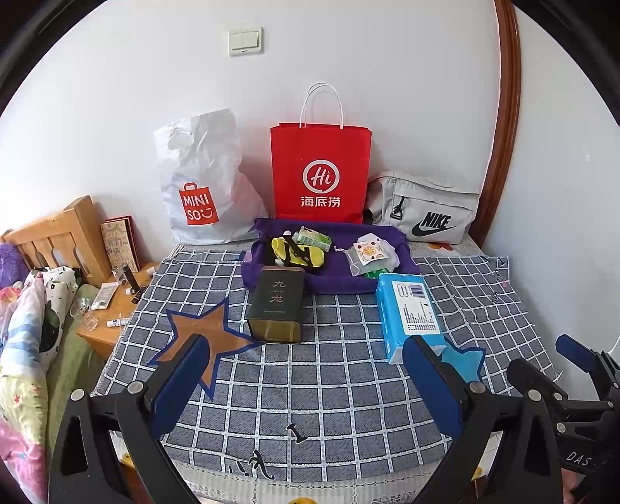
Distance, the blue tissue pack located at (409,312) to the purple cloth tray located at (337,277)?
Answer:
150 mm.
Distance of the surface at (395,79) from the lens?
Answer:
454 mm.
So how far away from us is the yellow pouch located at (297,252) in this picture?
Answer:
491 mm.
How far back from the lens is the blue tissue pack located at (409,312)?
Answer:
352 mm.
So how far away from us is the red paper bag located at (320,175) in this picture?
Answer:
526 mm.
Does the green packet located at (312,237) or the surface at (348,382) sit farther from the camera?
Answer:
The green packet located at (312,237).
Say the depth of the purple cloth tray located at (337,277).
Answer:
443 mm.
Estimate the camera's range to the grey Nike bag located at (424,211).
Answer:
560 mm.
